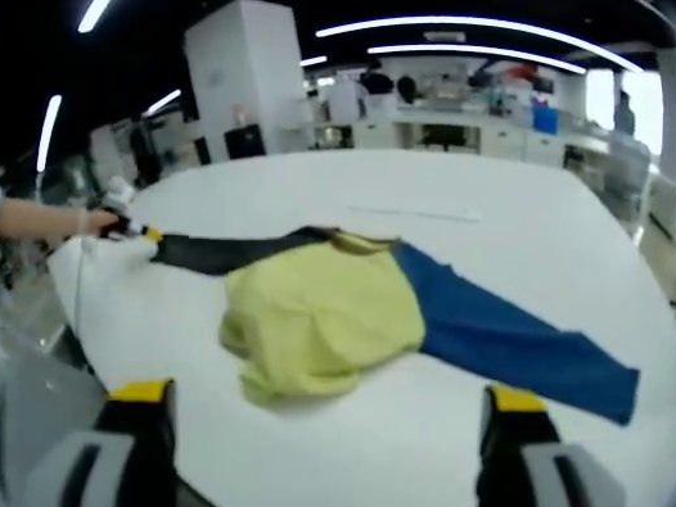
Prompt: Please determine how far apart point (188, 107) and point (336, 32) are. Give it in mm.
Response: 3246

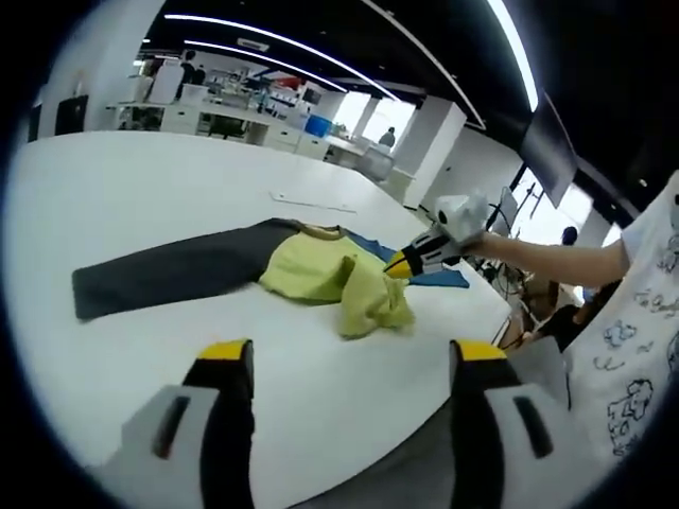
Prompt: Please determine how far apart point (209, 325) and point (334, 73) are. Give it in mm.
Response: 7307

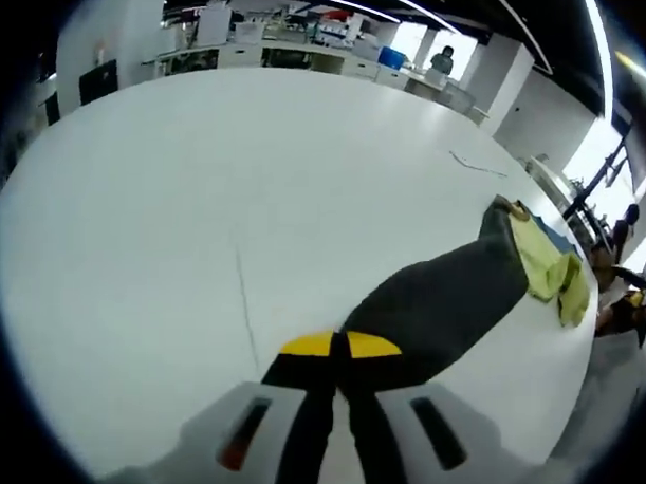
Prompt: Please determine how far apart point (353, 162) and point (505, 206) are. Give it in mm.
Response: 313

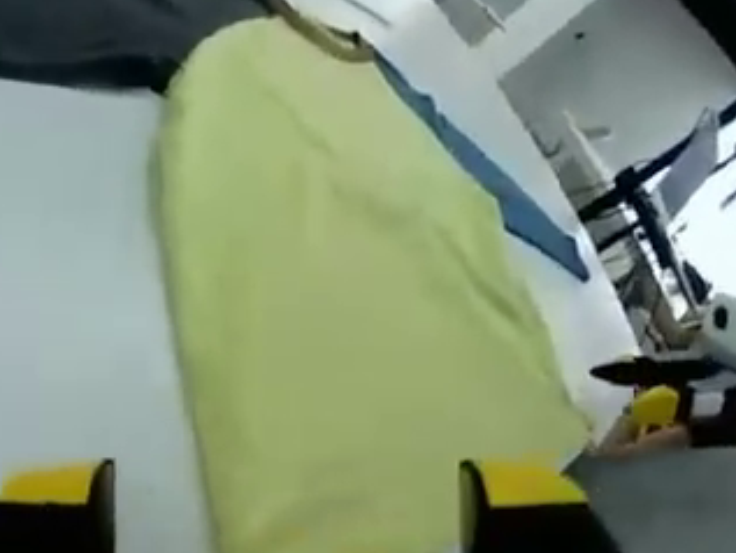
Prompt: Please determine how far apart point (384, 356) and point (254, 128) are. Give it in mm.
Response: 145

